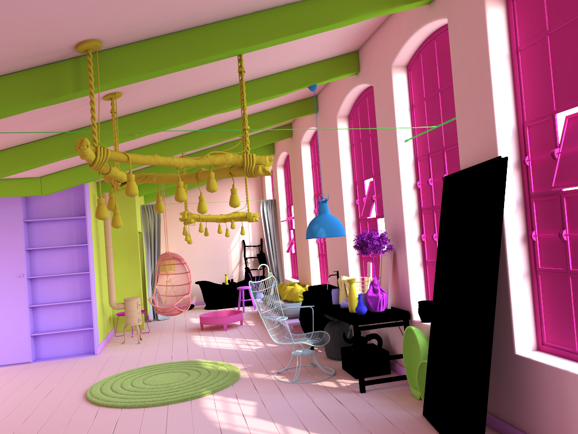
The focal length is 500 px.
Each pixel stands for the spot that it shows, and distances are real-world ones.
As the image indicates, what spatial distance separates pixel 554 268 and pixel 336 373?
3.26m

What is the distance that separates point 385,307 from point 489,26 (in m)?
3.12

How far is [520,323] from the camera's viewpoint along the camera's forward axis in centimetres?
390

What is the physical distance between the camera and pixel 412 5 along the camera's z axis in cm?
466

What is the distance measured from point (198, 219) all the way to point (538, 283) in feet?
25.4

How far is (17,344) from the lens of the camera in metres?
8.15

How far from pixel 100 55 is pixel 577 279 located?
3.95 meters

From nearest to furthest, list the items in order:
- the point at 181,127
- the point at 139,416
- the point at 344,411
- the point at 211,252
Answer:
the point at 344,411 → the point at 139,416 → the point at 181,127 → the point at 211,252

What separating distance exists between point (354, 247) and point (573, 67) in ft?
9.74

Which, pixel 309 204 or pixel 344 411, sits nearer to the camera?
pixel 344 411

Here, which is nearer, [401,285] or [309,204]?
[401,285]

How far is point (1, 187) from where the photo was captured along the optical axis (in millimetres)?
7485

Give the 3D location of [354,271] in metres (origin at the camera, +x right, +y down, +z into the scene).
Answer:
(1.00, 0.74, 7.65)

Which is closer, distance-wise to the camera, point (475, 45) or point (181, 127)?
point (475, 45)

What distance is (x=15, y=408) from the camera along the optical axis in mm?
5798

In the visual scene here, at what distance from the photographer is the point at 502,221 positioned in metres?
3.56

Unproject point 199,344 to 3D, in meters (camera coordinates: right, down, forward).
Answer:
(-1.54, 2.10, 8.63)

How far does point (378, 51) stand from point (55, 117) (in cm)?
372

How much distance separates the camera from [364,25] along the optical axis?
567cm

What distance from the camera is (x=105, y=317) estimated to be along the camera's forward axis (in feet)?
31.7

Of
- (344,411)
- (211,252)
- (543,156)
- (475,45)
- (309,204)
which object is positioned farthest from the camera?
(211,252)

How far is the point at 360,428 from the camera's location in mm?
4454

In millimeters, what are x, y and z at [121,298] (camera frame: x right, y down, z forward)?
(-3562, 1595, 10617)
